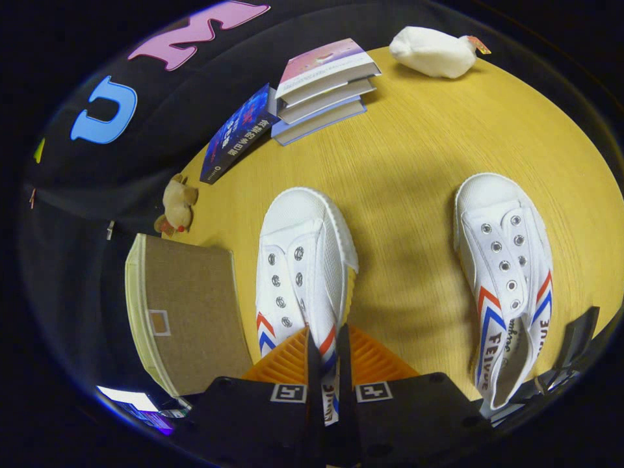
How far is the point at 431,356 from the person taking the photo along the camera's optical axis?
16.2 cm

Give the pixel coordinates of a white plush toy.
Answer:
(432, 52)

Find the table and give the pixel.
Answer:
[409,162]

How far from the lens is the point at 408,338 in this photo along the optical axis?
18.3 cm

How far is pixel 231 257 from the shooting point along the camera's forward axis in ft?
1.21

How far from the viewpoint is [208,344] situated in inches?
9.65

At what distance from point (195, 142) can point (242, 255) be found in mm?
599

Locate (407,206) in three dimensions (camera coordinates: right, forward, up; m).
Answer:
(0.105, 0.218, 0.036)

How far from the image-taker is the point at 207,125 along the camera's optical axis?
1.904ft

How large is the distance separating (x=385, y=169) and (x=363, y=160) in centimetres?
3.6

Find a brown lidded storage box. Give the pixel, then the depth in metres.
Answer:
(188, 312), 0.247 metres

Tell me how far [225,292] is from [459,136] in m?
0.43

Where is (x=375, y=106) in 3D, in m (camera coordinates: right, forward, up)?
(0.095, 0.273, 0.237)

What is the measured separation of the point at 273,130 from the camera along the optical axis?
1.110ft

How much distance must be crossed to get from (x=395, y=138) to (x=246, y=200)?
0.939 ft

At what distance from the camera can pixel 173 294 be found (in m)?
0.24

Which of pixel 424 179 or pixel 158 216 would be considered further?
pixel 158 216

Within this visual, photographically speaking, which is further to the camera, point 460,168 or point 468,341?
point 460,168

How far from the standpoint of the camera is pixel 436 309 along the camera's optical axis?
0.18m
